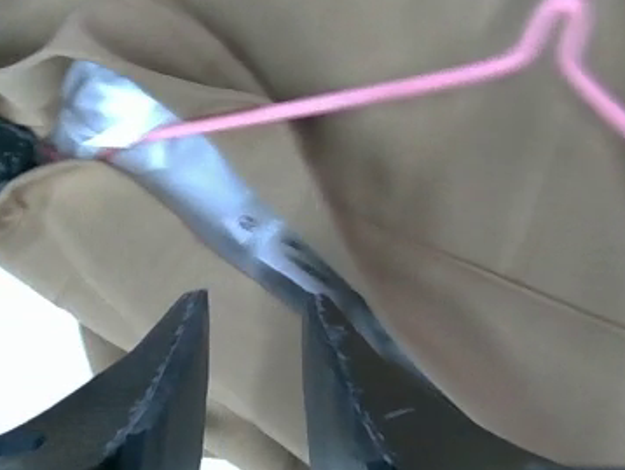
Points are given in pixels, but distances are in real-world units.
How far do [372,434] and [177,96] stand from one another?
0.509ft

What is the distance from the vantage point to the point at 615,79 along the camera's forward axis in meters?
0.214

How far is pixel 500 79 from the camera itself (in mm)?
219

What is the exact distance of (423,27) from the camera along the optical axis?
8.80 inches

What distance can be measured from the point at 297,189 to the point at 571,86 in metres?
0.088

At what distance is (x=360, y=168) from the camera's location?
0.743 feet

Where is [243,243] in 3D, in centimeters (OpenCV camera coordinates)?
(-2.2, 0.3, 21.6)

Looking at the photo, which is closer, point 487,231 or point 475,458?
point 475,458

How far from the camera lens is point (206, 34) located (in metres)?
0.226

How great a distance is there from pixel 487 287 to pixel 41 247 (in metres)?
0.143

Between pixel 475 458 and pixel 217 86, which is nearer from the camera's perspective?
pixel 475 458

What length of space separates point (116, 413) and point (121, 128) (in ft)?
0.469

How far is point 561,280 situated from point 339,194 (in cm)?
7.3

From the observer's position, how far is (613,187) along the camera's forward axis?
211 mm

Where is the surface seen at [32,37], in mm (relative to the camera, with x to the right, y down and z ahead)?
(-97, -68, 235)

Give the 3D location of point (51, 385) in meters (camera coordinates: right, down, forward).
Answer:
(-0.105, 0.060, 0.263)

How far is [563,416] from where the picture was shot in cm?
21.5

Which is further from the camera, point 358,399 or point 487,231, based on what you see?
point 487,231

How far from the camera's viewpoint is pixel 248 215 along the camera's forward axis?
8.53 inches

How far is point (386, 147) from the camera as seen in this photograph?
8.82 inches

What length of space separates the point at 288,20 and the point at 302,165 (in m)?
0.054
